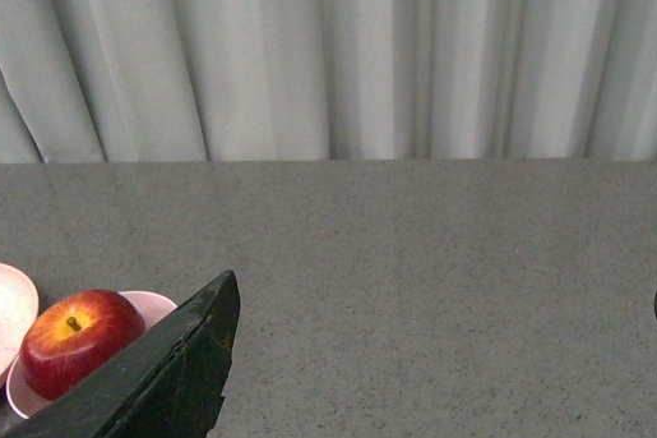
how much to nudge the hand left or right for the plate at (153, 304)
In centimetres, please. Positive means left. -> +21.8
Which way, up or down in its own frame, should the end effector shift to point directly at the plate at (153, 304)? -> down
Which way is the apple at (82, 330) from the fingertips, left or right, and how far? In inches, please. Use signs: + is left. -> +9.1
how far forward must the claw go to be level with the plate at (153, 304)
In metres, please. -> 0.242
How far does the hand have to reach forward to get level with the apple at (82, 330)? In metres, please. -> 0.176
